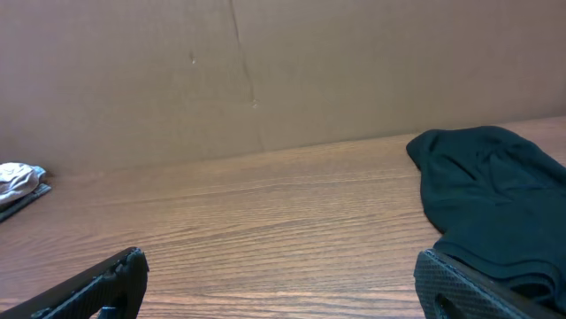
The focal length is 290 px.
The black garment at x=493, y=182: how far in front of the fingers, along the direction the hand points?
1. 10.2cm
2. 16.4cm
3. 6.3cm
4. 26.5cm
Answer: 4
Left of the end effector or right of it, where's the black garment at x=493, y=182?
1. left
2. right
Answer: 2
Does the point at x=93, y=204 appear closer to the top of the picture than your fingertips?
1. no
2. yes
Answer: 2
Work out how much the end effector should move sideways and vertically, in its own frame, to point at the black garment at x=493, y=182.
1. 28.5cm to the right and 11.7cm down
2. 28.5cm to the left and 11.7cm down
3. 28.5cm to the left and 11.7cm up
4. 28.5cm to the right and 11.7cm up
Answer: 1
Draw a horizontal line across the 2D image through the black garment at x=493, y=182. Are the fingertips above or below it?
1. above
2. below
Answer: 2
